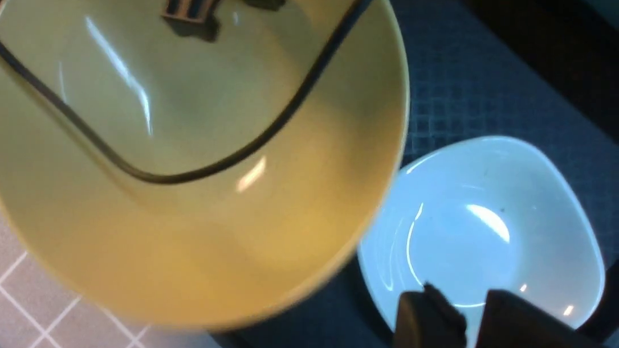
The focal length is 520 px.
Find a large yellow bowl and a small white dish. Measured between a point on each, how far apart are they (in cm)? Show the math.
Large yellow bowl: at (191, 208), depth ≈ 32.9 cm
Small white dish: at (481, 224), depth ≈ 31.5 cm
Difference across the image ≈ 17.9 cm
Depth difference = 32.9 − 31.5 = 1.4 cm
Total distance = √(difference across the image² + depth difference²) = √(17.9² + 1.4²) = 18.0 cm
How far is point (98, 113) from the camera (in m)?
0.322
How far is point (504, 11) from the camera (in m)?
0.323
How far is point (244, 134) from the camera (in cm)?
33.3
